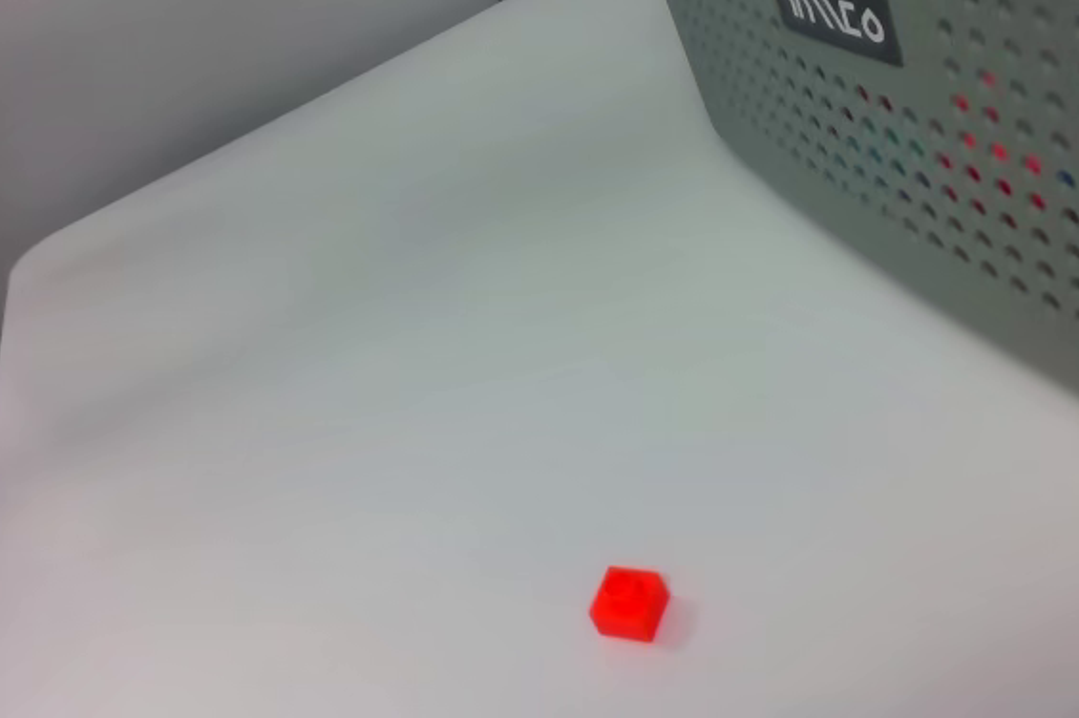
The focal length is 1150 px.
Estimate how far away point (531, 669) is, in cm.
30.6
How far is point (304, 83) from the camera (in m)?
0.698
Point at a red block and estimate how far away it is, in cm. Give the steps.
Pixel: (629, 604)
Endpoints: (592, 597), (668, 610)
Apparent span = sqrt((668 - 592)^2 + (610 - 597)^2) = 77 px
True span: about 2.0 cm
Distance = focal length * true span / apparent span = 1150 * 2.0 / 77 = 29.9 cm
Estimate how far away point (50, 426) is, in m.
0.499
